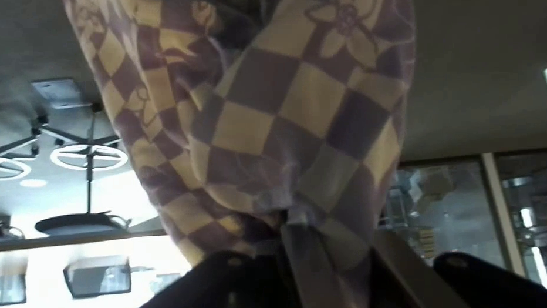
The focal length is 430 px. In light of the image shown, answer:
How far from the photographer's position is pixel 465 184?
17.438 feet

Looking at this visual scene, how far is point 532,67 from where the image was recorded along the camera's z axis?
3160 millimetres

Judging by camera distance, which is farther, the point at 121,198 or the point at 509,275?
the point at 121,198

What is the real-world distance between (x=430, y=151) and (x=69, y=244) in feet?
12.88

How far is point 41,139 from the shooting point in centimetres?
316.9

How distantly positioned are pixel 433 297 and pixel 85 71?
2.71 m

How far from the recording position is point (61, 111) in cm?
290.5

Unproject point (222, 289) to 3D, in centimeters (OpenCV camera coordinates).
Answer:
(-1.3, 3.4, 10.5)

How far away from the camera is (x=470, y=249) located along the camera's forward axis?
16.898 feet

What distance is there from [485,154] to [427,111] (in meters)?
1.89

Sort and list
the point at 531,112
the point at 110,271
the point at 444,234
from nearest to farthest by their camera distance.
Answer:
the point at 110,271 < the point at 531,112 < the point at 444,234

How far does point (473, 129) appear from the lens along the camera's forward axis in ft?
14.06

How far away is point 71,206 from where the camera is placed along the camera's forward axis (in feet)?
15.88

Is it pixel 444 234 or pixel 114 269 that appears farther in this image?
pixel 444 234

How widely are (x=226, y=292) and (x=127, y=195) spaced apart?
185.98 inches

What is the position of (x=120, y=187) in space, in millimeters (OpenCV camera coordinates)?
(-1588, 356, 4342)

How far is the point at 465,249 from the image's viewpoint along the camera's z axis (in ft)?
16.93
